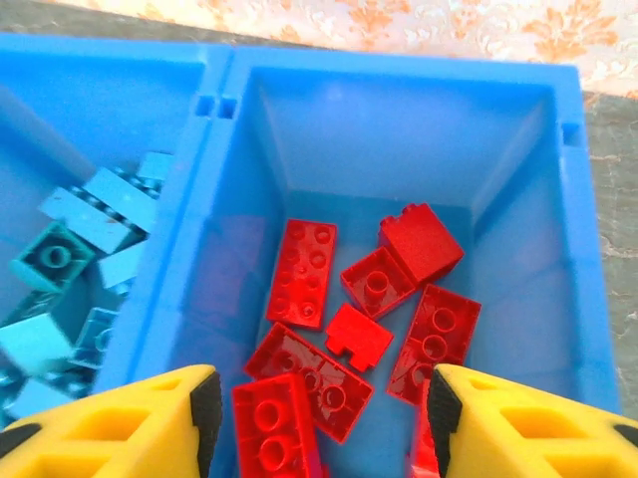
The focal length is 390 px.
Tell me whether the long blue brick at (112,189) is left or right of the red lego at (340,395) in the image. left
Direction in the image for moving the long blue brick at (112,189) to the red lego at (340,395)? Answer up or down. down
